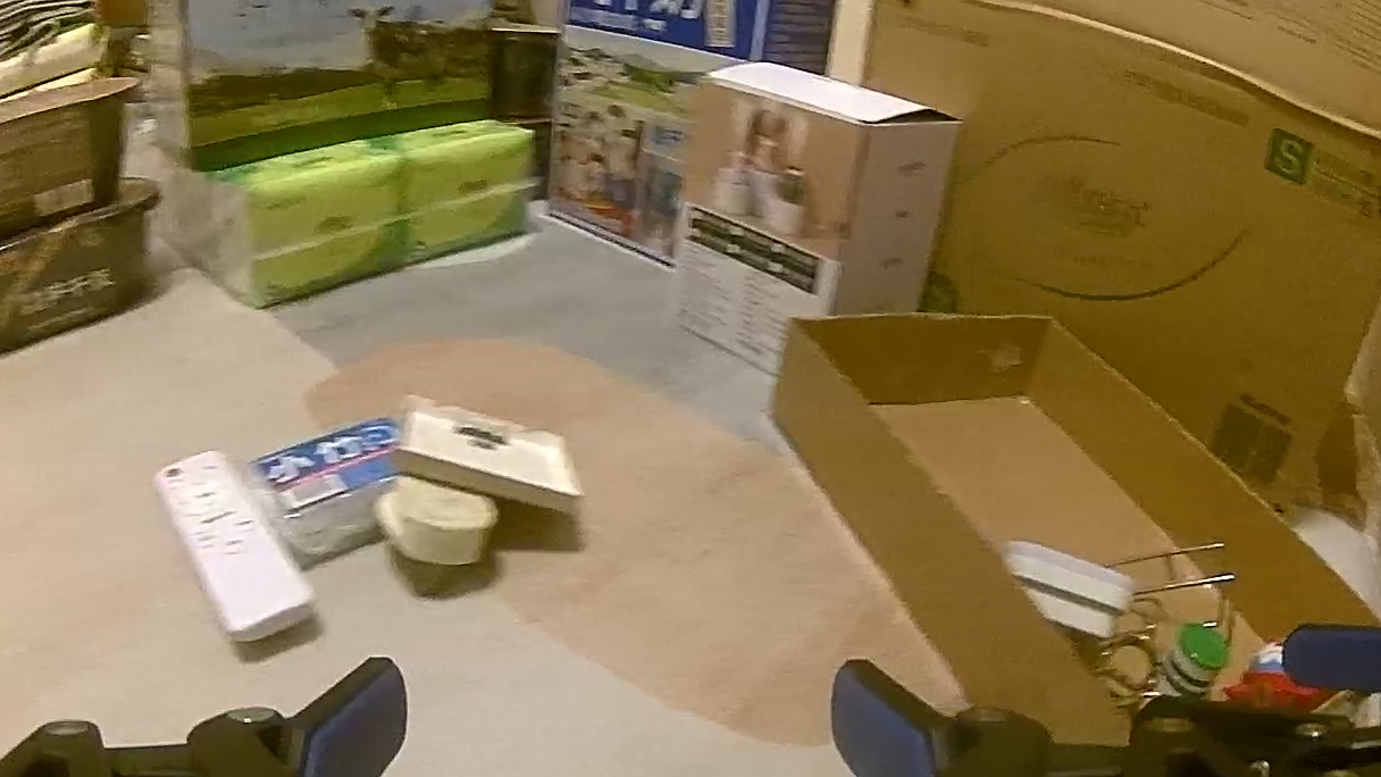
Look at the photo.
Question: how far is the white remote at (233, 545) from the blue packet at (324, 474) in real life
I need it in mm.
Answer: ~54 millimetres

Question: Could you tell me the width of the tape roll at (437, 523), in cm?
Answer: ~3.6 centimetres

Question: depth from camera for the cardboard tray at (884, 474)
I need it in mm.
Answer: ~390 millimetres

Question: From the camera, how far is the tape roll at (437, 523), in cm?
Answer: ~34.5 centimetres

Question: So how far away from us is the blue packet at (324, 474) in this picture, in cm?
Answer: ~37.4 centimetres

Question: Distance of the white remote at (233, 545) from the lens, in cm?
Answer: ~34.8 centimetres

